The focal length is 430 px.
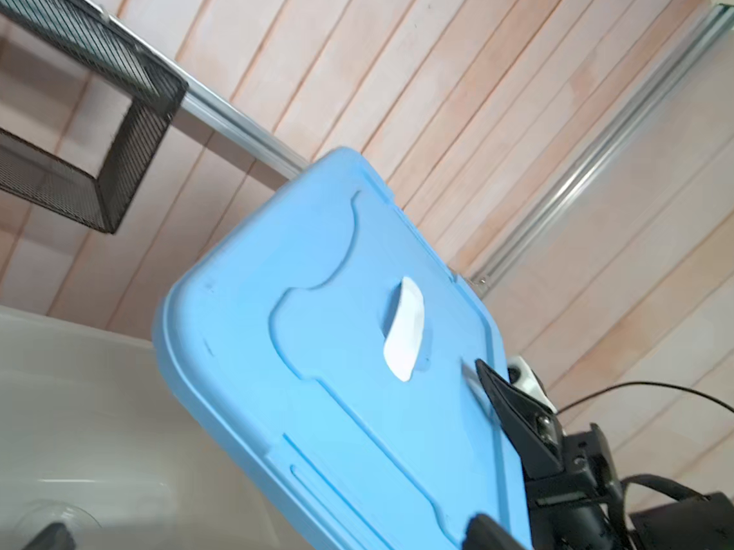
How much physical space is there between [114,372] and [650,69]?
980 mm

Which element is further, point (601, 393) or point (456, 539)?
point (601, 393)

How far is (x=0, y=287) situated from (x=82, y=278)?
9.0cm

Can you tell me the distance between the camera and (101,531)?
379 millimetres

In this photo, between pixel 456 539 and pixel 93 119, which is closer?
pixel 456 539

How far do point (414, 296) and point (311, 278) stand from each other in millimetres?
107

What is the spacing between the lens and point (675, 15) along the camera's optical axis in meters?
0.86

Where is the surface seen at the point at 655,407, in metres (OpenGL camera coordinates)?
(0.426, -0.193, -0.779)

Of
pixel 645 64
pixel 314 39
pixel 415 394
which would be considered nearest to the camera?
pixel 415 394

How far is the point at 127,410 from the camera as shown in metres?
0.40

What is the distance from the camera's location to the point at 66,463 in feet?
1.25

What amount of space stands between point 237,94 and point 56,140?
204 mm

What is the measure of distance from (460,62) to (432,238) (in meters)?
0.28

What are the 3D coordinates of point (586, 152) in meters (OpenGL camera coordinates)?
(0.383, 0.208, -0.919)

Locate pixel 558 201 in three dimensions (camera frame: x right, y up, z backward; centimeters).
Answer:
(34.1, 12.7, -92.3)

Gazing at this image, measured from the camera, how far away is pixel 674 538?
340 mm

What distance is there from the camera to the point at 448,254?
2.911ft

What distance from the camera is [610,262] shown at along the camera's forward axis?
0.87 m

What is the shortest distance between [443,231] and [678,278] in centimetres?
35.6

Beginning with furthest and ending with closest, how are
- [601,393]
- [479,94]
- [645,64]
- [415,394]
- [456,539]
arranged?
[645,64], [601,393], [479,94], [415,394], [456,539]

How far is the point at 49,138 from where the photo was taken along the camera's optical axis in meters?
0.39

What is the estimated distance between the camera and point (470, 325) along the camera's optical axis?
415 mm

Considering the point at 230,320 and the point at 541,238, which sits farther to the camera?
the point at 541,238
